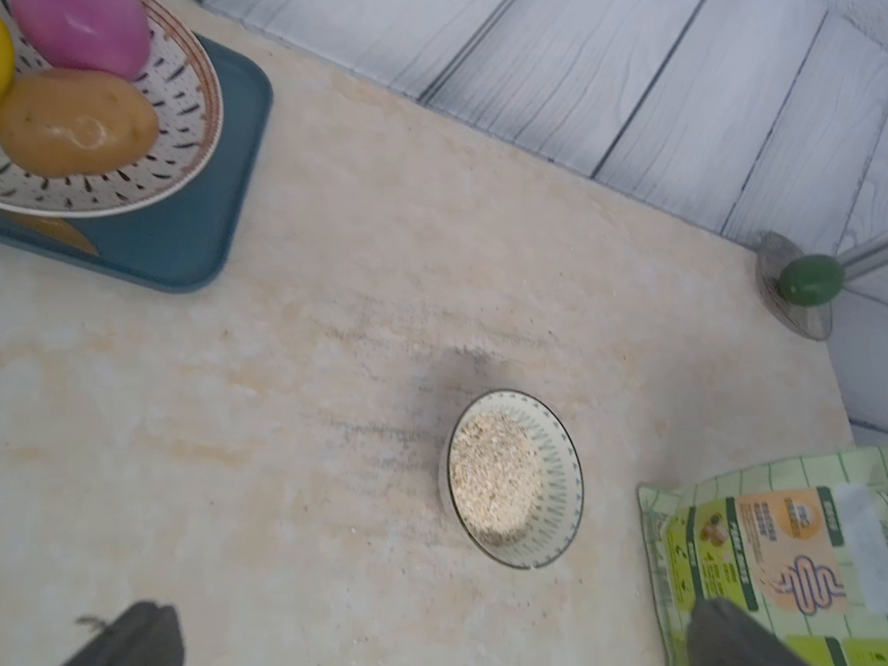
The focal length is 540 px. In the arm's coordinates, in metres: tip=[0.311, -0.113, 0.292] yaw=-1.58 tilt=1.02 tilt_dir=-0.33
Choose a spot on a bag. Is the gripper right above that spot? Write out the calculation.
Bag: at (836, 592)
Where the gripper would land: (198, 604)
Error right in the picture ≈ 0.377 m
Error up in the picture ≈ 0.004 m
Picture right, in the arm's axes = (cos(yaw), sin(yaw)) = (cos(-1.58), sin(-1.58)) = (-0.009, -1.000)
Picture up, in the arm's axes = (-sin(yaw), cos(yaw)) = (1.000, -0.009)
Move = error right × picture right + error up × picture up = 0.377 × (-0.009, -1.000) + 0.004 × (1.000, -0.009) = (0.001, -0.377) m
Goal = tip + move = (0.311, -0.113) + (0.001, -0.377) = (0.312, -0.490) m
Length of the move = √(0.001² + (-0.377)²) = 0.377 m
Lined up (within 0.02 m)? 0.377 ≥ 0.02, so no
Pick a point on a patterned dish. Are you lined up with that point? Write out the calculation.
Patterned dish: at (126, 182)
Where the gripper would land: (198, 604)
Error right in the picture ≈ -0.088 m
Error up in the picture ≈ 0.232 m
Picture right, in the arm's axes = (cos(yaw), sin(yaw)) = (cos(-1.58), sin(-1.58)) = (-0.009, -1.000)
Picture up, in the arm's axes = (-sin(yaw), cos(yaw)) = (1.000, -0.009)
Move = error right × picture right + error up × picture up = -0.088 × (-0.009, -1.000) + 0.232 × (1.000, -0.009) = (0.233, 0.086) m
Goal = tip + move = (0.311, -0.113) + (0.233, 0.086) = (0.544, -0.027) m
Length of the move = √(0.233² + 0.086²) = 0.248 m
Lined up (within 0.02 m)? 0.248 ≥ 0.02, so no
